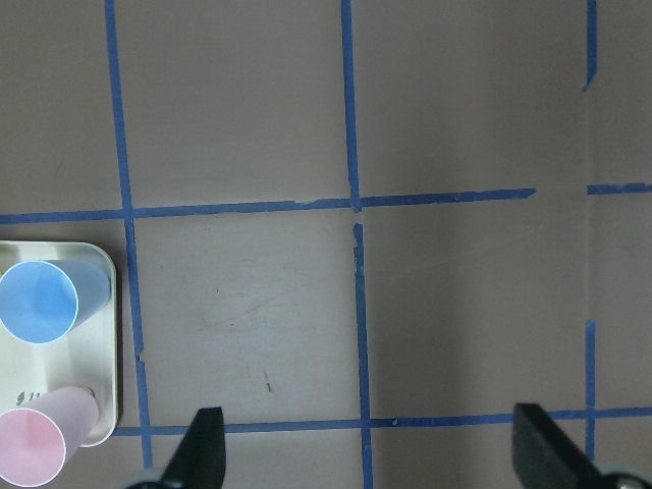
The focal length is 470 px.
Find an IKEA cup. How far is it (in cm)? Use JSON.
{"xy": [48, 295], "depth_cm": 47.9}
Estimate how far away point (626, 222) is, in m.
0.488
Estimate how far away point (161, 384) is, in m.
0.513
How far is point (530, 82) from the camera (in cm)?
47.8
